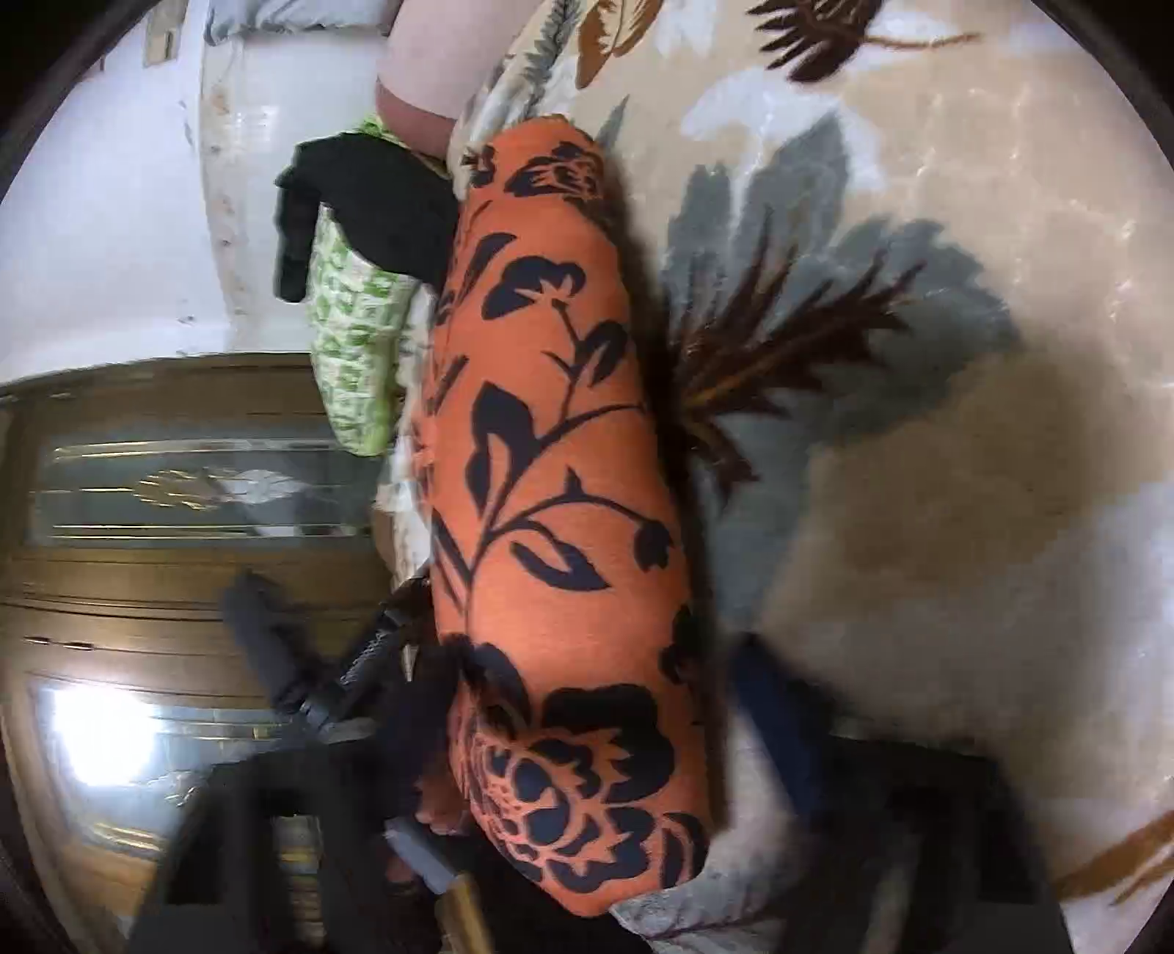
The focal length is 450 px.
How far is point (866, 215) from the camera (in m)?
0.075
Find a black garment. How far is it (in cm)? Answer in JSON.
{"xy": [393, 207], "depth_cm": 38.5}
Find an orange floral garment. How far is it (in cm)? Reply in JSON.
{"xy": [560, 581], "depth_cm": 9.7}
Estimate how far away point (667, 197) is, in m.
0.139
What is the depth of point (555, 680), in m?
0.095
